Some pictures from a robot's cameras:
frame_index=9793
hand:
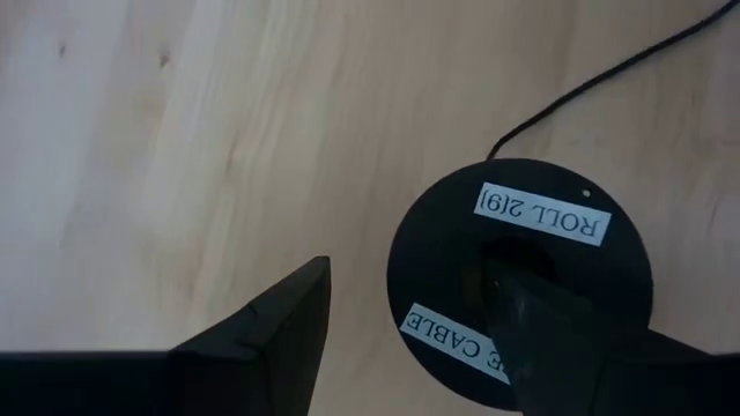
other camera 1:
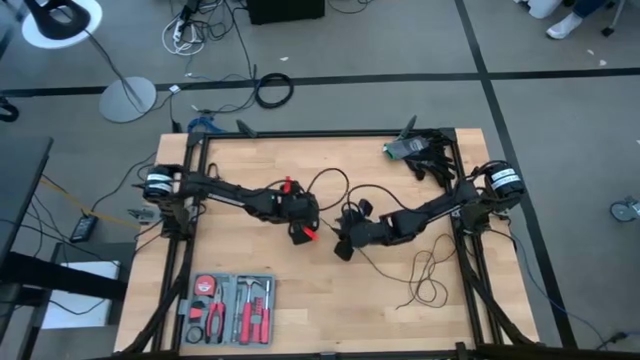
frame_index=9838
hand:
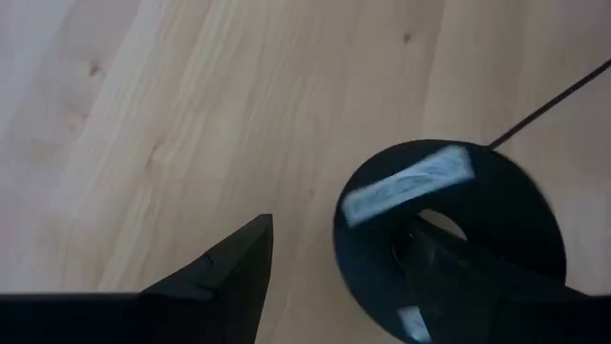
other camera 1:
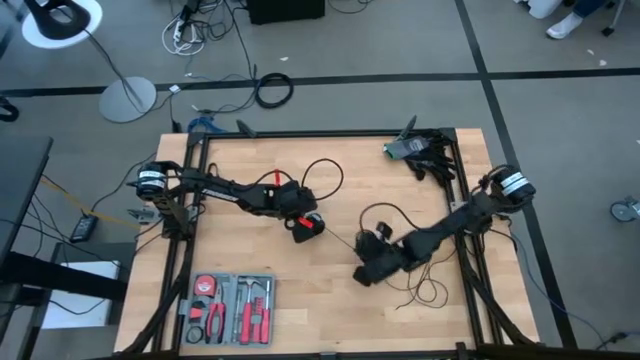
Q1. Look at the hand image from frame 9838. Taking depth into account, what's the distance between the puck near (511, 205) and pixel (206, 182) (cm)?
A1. Approx. 12.2cm

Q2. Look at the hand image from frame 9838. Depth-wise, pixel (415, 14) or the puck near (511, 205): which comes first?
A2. The puck near (511, 205)

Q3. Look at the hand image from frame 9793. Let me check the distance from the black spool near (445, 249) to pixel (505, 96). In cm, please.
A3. Approx. 6.7cm

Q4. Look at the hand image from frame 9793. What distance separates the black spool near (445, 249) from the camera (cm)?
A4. Approx. 10.3cm

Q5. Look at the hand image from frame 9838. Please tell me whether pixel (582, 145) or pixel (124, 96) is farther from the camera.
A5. Pixel (124, 96)

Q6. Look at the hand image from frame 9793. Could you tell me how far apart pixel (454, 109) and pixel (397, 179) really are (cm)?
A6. Approx. 3.4cm

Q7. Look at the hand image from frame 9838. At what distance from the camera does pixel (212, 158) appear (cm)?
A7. Approx. 14.7cm

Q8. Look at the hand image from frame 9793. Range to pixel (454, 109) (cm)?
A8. Approx. 13.9cm

